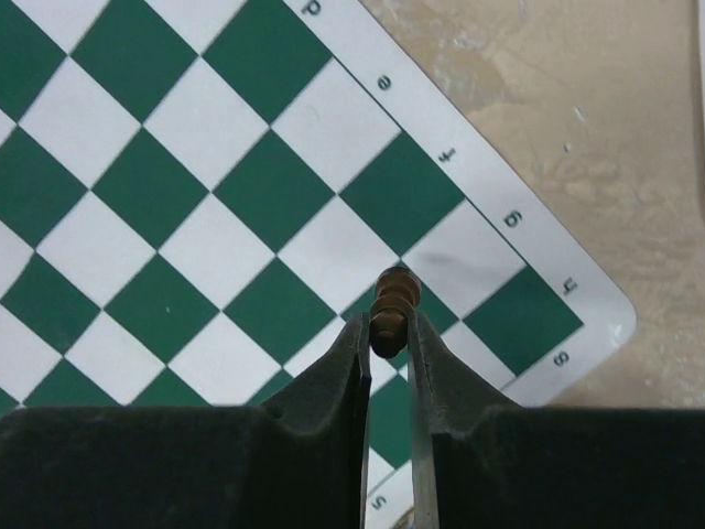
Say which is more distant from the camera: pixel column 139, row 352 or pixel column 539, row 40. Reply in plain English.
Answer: Pixel column 139, row 352 is the more distant one.
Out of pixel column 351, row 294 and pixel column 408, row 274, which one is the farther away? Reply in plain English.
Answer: Pixel column 351, row 294 lies farther out.
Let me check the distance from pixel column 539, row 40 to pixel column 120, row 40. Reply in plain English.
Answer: 6.3 inches
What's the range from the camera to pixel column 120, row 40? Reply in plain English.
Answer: Close to 7.6 inches.
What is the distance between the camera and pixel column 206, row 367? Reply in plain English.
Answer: Roughly 8.8 inches.
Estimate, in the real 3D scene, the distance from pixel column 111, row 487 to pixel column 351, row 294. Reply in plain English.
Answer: Roughly 6.9 inches.
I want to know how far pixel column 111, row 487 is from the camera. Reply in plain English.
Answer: It's roughly 1.3 inches from the lens.
